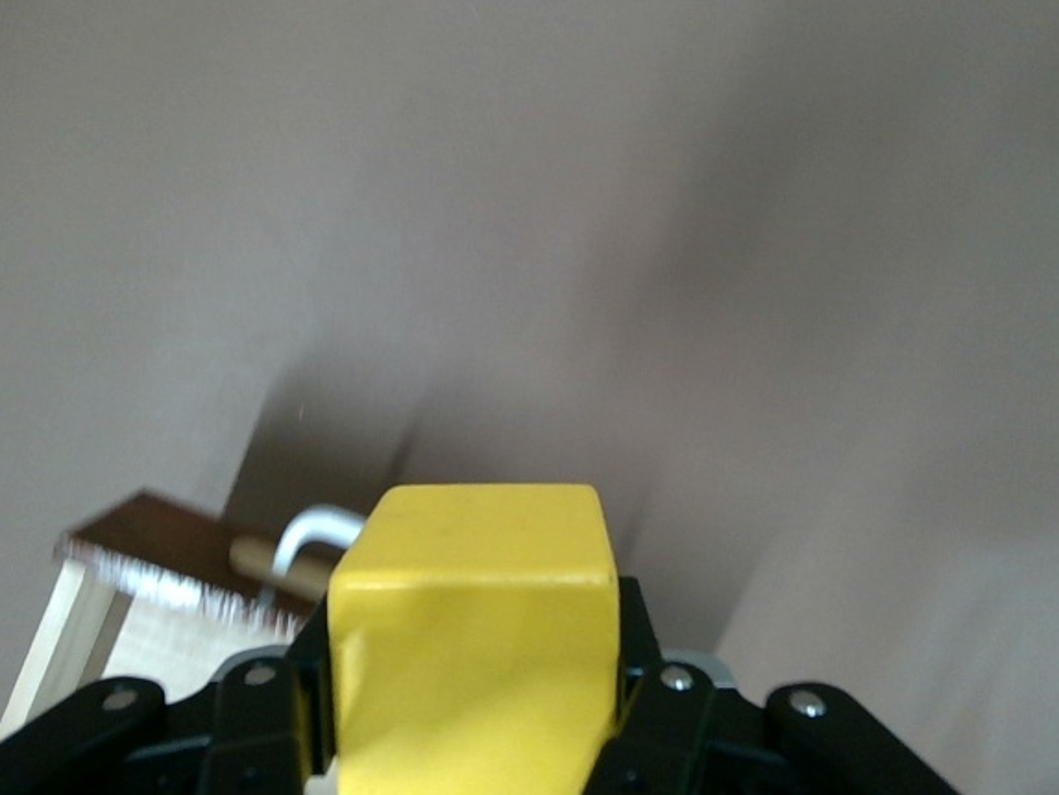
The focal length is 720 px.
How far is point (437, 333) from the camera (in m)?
0.47
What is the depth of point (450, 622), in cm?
11.7
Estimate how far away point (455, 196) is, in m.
0.46
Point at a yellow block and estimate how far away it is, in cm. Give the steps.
Position in the image: (474, 603)
Edges: (331, 640), (618, 640)
Apparent size = 618 − 331 = 287 px
Real size ≈ 4.8 cm
Depth = focal length × real size ÷ apparent size = 720 × 4.8 ÷ 287 = 12.0 cm
